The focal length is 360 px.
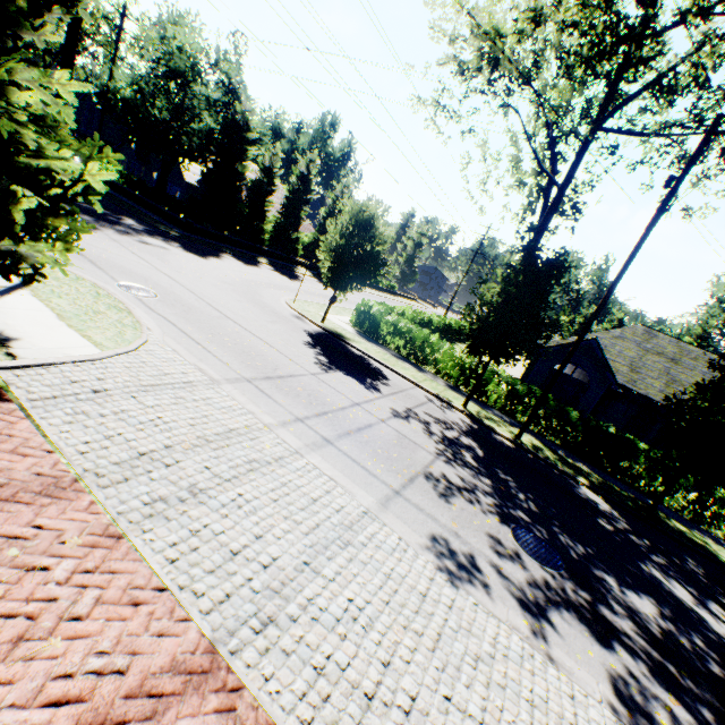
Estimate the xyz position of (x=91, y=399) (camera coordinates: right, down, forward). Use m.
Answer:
(-4.46, 0.61, 5.96)

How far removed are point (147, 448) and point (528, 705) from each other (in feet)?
19.8

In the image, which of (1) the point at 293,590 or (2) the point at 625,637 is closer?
(1) the point at 293,590

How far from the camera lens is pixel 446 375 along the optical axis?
18016mm

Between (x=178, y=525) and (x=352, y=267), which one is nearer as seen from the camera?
(x=178, y=525)

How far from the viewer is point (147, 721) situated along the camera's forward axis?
279 centimetres

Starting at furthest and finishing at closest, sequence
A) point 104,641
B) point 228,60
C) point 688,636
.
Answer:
point 228,60 → point 688,636 → point 104,641

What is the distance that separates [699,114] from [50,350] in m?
21.6

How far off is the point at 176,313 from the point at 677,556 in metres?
16.6

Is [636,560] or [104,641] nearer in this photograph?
[104,641]

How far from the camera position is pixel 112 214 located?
21500mm

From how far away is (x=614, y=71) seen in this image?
49.6 ft

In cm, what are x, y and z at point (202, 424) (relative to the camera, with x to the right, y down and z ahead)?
(-290, 112, 657)

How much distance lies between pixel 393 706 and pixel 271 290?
64.2 ft

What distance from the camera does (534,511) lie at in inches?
362

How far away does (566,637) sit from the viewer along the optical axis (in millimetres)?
5637

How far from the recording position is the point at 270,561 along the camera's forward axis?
461 cm

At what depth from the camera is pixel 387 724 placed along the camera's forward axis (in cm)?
353

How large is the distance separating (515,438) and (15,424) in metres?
14.3

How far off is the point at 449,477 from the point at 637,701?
462 cm

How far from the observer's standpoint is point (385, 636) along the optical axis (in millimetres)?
4324

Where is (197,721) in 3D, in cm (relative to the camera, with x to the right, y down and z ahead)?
(-134, 291, 294)

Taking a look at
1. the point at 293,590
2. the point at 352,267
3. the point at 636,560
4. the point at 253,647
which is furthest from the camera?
the point at 352,267
